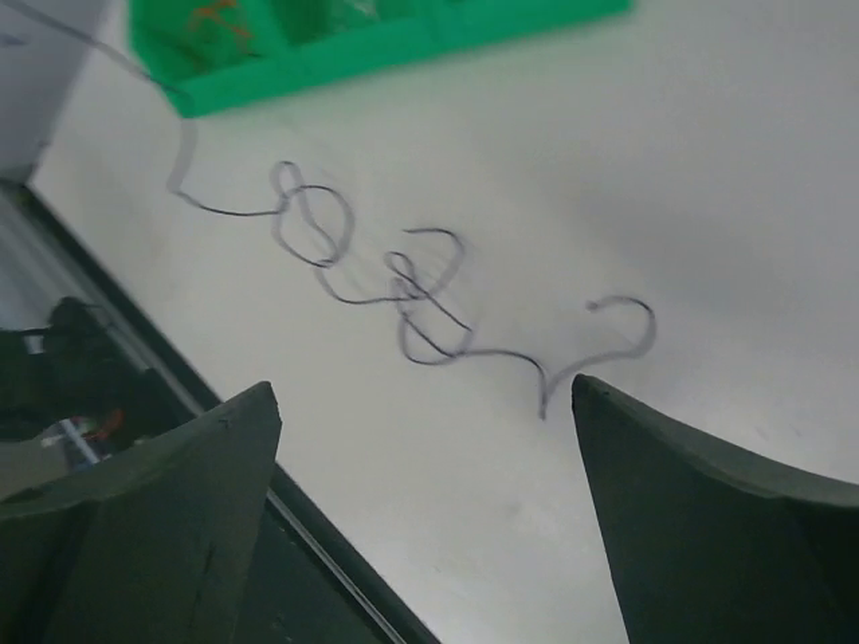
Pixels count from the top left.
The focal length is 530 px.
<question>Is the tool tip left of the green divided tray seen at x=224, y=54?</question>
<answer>No.</answer>
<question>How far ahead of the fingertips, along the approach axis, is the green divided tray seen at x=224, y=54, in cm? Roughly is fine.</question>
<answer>~38 cm.</answer>
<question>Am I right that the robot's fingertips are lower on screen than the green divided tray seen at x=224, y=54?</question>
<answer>Yes.</answer>
